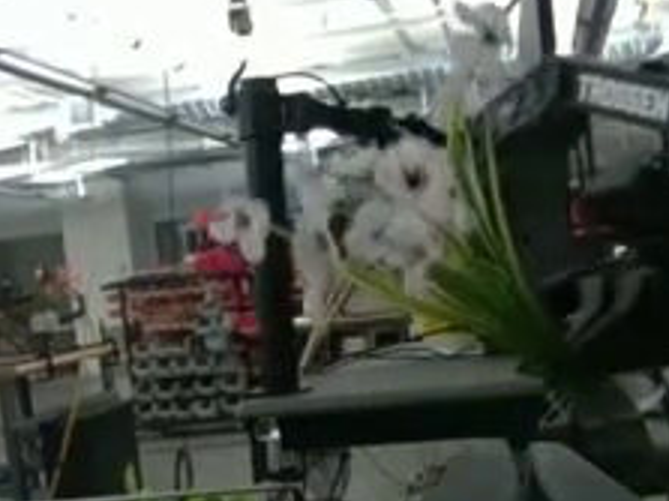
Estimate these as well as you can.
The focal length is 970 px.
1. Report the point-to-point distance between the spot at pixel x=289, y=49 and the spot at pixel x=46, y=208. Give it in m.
1.45
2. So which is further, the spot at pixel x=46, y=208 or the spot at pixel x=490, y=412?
spot at pixel x=46, y=208
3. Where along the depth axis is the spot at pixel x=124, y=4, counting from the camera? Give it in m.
4.88
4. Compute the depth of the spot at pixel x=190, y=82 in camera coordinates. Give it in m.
4.97
